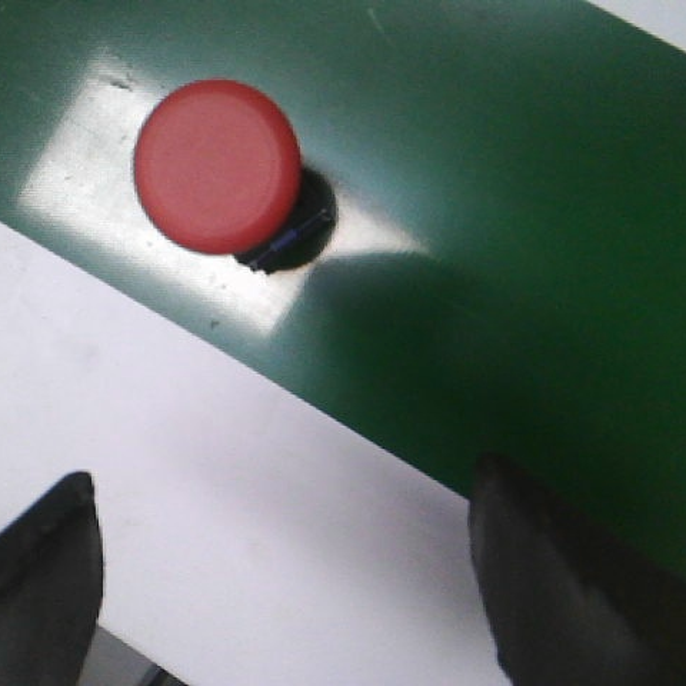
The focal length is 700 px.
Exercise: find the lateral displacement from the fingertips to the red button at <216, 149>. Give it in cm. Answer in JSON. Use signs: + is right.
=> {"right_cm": -1.1}
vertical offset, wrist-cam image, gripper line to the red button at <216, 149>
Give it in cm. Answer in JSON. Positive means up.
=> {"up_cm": 5.9}
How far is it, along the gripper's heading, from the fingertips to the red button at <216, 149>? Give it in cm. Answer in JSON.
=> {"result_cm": 1.0}
